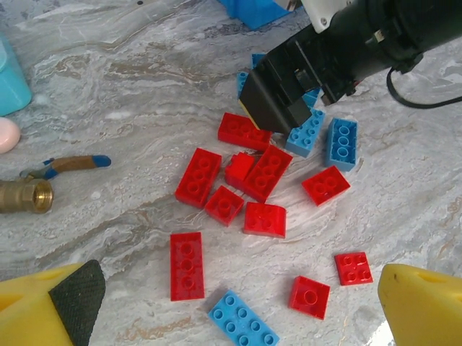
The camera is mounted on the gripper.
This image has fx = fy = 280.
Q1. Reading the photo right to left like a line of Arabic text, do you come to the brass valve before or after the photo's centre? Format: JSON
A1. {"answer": "after"}

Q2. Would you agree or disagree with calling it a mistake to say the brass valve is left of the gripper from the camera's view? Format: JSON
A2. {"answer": "disagree"}

